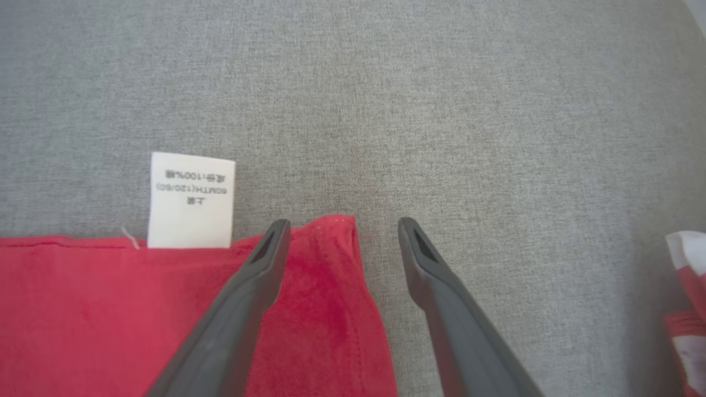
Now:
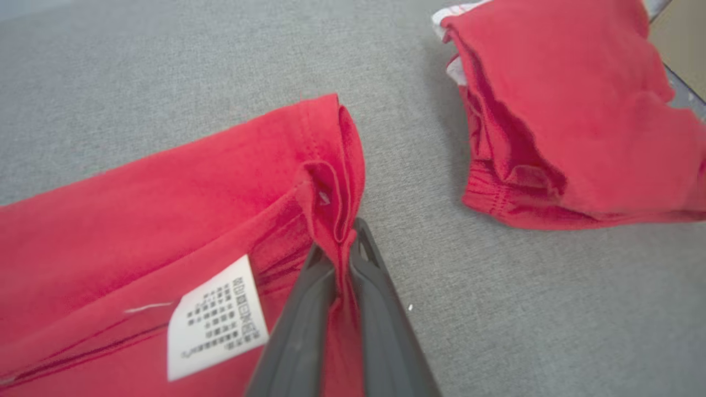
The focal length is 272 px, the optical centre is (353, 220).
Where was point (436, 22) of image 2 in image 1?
[687, 258]
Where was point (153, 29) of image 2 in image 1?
[258, 104]
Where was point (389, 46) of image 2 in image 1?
[593, 228]
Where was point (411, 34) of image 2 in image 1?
[622, 209]
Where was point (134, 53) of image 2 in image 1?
[232, 155]
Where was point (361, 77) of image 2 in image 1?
[552, 287]
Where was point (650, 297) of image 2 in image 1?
out of view
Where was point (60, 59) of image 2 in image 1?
[113, 128]
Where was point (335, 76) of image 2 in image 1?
[519, 278]
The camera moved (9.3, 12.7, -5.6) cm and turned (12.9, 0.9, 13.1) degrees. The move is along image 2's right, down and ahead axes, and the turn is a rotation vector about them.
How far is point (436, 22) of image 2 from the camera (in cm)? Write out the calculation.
Same point in image 1: (687, 258)
Lens distortion: too large to triangulate
Depth by eye ≈ 16.1 cm
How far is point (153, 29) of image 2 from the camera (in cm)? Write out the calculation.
Same point in image 1: (258, 104)
Lens distortion: too large to triangulate
Depth by eye ≈ 19.3 cm
